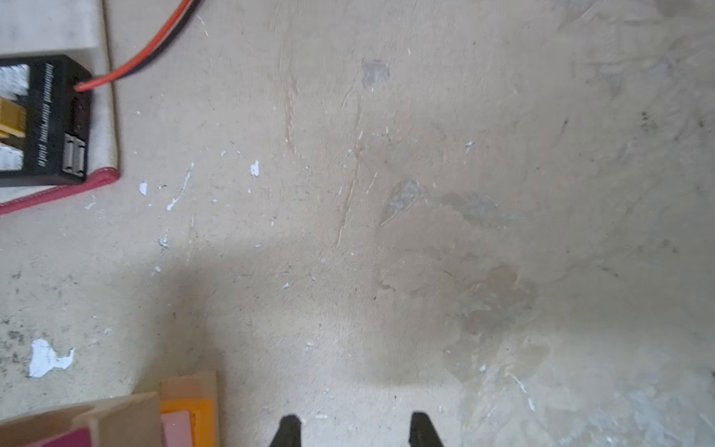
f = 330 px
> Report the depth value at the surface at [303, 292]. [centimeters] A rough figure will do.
18 cm.
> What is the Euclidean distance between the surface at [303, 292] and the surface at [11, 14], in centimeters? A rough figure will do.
25 cm.
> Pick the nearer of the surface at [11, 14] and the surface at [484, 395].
The surface at [484, 395].
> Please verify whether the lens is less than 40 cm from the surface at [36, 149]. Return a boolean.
True
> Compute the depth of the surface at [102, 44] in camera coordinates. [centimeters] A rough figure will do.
22 cm.
